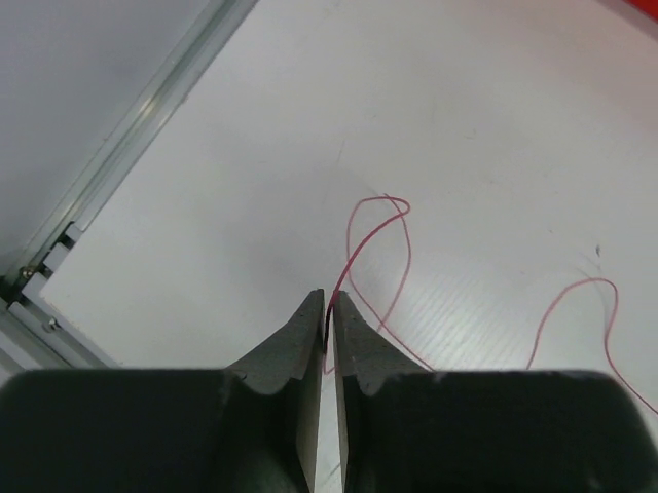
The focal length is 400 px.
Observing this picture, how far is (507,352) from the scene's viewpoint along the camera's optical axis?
0.879 ft

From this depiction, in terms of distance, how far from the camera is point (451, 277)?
272 millimetres

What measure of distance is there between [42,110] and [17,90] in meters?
0.022

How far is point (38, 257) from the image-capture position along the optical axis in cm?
32.7

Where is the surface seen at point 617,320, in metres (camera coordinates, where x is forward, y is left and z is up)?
(0.262, -0.188, -0.045)

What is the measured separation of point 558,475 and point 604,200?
0.960 ft

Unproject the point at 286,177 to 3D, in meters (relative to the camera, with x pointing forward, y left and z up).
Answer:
(0.284, 0.032, 0.053)

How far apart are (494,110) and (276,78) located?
15.3cm

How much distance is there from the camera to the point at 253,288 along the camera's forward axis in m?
0.284

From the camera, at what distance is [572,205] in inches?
10.48

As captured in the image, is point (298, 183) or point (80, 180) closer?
point (298, 183)

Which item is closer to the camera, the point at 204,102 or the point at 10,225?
the point at 204,102

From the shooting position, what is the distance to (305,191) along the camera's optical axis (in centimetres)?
28.2

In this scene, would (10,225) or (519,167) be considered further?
(10,225)

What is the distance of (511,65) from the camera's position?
0.891ft

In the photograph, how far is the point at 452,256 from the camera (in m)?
0.272

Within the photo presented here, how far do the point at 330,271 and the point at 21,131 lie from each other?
232 mm

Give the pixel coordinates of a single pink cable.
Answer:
(390, 198)
